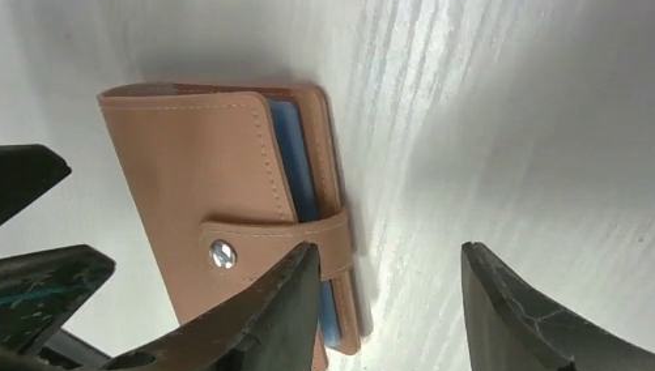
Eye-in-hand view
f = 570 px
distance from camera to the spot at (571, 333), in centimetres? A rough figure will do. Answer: 8 centimetres.
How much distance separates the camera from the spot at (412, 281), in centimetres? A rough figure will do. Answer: 19 centimetres.
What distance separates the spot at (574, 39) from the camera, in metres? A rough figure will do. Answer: 0.13 metres.
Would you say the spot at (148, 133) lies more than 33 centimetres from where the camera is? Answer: Nope.
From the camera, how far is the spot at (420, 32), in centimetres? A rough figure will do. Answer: 15 centimetres.
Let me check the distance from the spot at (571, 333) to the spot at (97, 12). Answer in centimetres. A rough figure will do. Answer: 18 centimetres.
